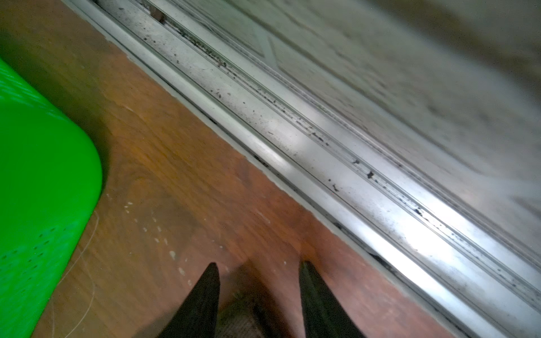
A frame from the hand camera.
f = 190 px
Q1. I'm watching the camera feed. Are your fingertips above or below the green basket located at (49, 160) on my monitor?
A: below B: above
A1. A

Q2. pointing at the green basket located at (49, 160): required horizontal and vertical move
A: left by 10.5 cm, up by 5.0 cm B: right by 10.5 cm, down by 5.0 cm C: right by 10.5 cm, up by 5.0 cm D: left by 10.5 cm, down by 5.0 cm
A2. A

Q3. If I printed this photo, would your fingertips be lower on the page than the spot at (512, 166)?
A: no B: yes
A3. B

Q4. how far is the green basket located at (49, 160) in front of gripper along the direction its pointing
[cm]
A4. 2.0 cm.

